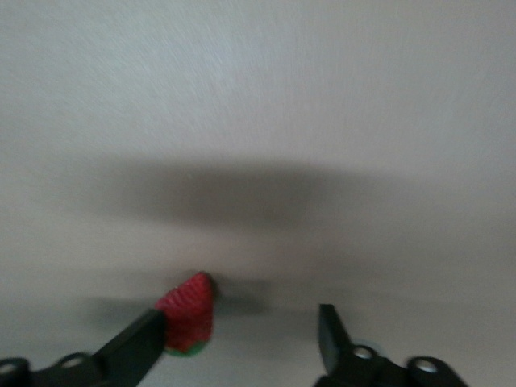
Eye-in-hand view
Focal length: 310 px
The distance separating the strawberry from the fingertips is 3.4 cm.
